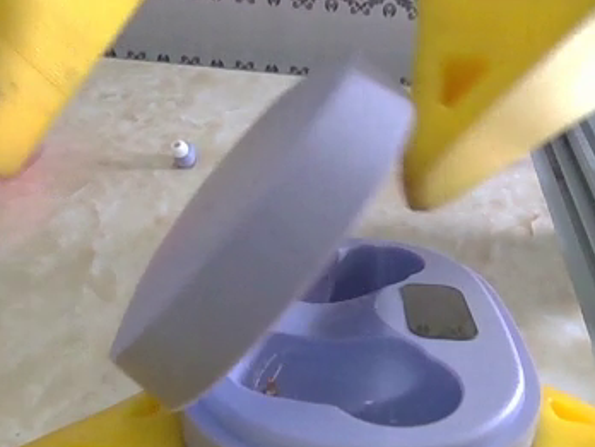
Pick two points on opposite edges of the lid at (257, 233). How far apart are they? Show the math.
True size ≈ 3.6 cm
Edge pixels: (145, 388), (374, 73)
Size in the image = √((374 − 145)² + (388 − 73)²) = 389 px
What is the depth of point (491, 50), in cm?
7.8
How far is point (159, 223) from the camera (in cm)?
42.1
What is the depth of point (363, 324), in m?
0.08
